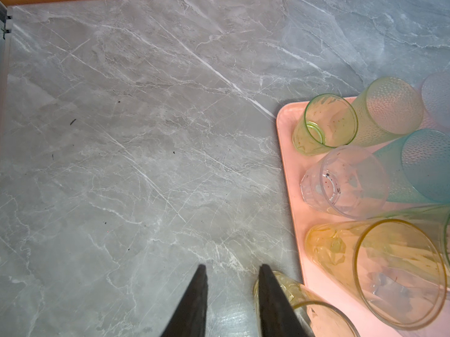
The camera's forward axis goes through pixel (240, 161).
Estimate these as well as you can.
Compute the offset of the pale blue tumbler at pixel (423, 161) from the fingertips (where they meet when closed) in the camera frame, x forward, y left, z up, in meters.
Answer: (0.133, -0.209, 0.049)
